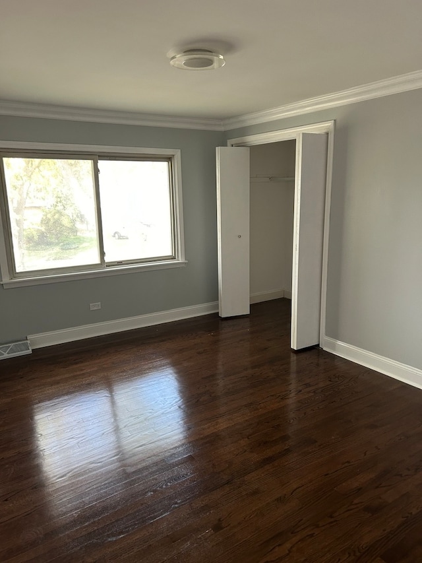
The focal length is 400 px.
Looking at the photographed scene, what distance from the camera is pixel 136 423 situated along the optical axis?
2.87 m

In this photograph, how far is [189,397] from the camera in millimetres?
3207

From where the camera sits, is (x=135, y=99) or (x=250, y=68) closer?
(x=250, y=68)

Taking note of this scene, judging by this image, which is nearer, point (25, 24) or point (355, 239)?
point (25, 24)

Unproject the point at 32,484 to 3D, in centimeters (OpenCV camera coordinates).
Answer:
(-103, 117, 228)

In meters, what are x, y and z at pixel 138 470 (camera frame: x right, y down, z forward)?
(-0.43, 1.14, 2.37)

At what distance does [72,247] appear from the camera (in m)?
4.40

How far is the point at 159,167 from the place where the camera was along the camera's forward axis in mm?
4848

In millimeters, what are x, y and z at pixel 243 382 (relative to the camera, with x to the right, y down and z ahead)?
(283, 876, 3430)

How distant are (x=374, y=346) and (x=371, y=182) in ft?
4.82

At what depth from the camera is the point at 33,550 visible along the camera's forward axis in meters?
1.85

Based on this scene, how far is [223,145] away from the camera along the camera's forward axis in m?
5.18

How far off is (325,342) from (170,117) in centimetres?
307

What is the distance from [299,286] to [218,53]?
2232mm

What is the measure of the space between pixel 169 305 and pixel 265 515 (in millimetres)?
3294

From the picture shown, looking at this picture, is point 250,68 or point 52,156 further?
point 52,156

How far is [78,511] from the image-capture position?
81.8 inches

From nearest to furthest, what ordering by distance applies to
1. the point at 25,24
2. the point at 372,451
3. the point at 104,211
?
1. the point at 25,24
2. the point at 372,451
3. the point at 104,211

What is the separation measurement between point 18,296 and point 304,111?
11.4 ft

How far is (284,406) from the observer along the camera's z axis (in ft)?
9.97

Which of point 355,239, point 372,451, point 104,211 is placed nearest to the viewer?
point 372,451

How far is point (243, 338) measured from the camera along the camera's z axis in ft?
14.6

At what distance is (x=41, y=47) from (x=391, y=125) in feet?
8.66
